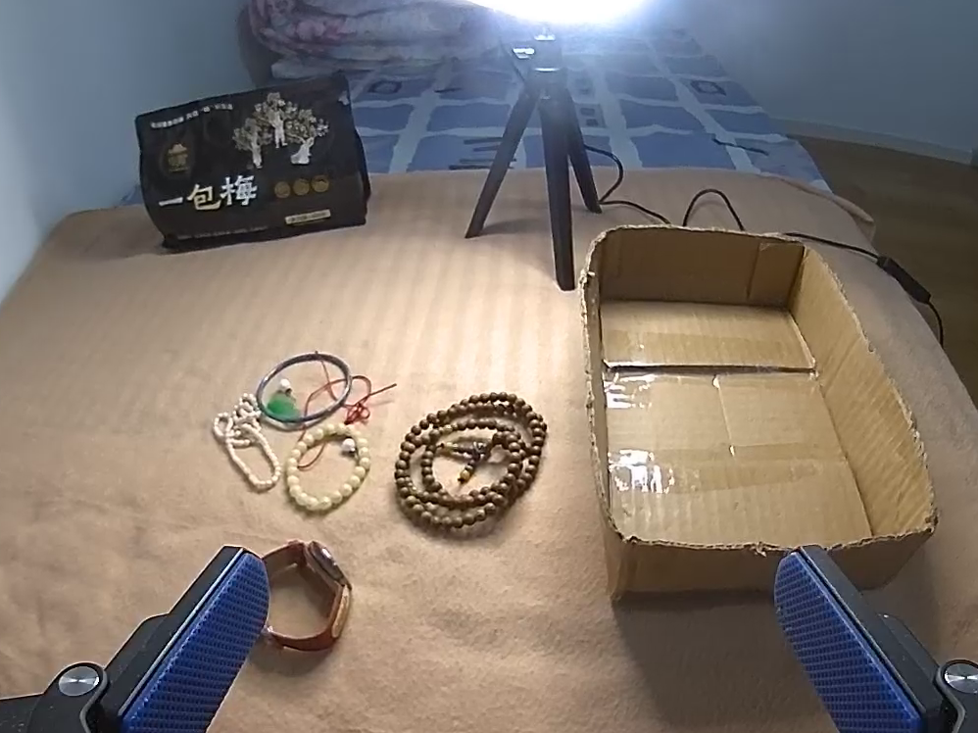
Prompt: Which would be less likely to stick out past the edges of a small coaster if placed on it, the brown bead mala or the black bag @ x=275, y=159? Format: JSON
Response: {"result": "the brown bead mala"}

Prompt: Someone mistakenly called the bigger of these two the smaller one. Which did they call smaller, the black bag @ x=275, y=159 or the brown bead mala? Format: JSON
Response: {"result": "the black bag"}

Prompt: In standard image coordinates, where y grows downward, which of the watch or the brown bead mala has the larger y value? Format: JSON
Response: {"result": "the watch"}

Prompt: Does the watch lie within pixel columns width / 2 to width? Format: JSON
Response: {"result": "no"}

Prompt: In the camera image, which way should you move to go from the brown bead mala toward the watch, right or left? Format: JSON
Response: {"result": "left"}

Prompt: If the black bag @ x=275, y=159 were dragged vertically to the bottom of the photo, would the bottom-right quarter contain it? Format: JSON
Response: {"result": "no"}

